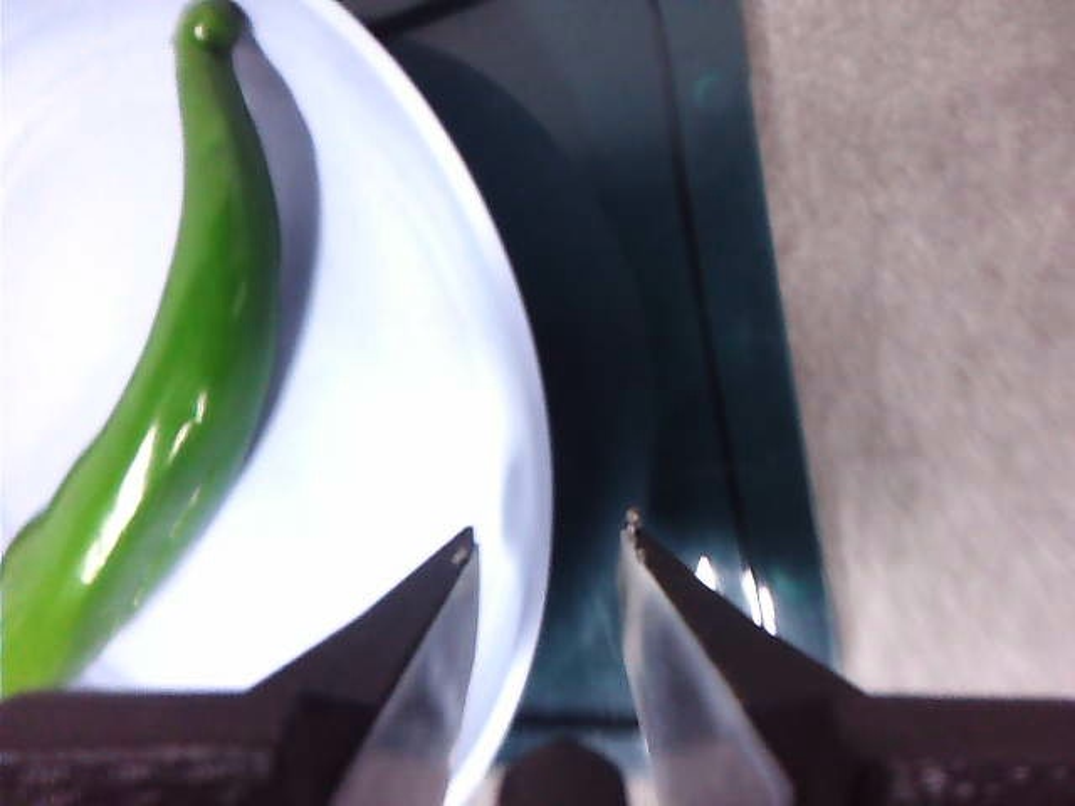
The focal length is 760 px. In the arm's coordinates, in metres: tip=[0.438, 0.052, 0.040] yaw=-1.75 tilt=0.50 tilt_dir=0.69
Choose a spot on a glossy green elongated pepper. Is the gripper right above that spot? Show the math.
Glossy green elongated pepper: pixel (162, 462)
Where the gripper would land: (550, 546)
Offset right in the picture ≈ -0.075 m
Offset up in the picture ≈ 0.012 m
Picture right, in the arm's axes = (cos(yaw), sin(yaw)) = (cos(-1.75), sin(-1.75)) = (-0.178, -0.984)
Picture up, in the arm's axes = (-sin(yaw), cos(yaw)) = (0.984, -0.178)
Move = offset right × picture right + offset up × picture up = -0.075 × (-0.178, -0.984) + 0.012 × (0.984, -0.178) = (0.025, 0.072) m
New position = tip + move = (0.438, 0.052) + (0.025, 0.072) = (0.463, 0.124) m
Length of the move = √(0.025² + 0.072²) = 0.076 m
Lined up (within 0.02 m)? 0.076 ≥ 0.02, so no
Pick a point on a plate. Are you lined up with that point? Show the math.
Plate: pixel (405, 435)
Where the gripper would land: (550, 546)
Offset right in the picture ≈ -0.037 m
Offset up in the picture ≈ 0.017 m
Picture right, in the arm's axes = (cos(yaw), sin(yaw)) = (cos(-1.75), sin(-1.75)) = (-0.178, -0.984)
Picture up, in the arm's axes = (-sin(yaw), cos(yaw)) = (0.984, -0.178)
Move = offset right × picture right + offset up × picture up = -0.037 × (-0.178, -0.984) + 0.017 × (0.984, -0.178) = (0.023, 0.033) m
New position = tip + move = (0.438, 0.052) + (0.023, 0.033) = (0.461, 0.085) m
Length of the move = √(0.023² + 0.033²) = 0.040 m
Lined up (within 0.02 m)? 0.040 ≥ 0.02, so no
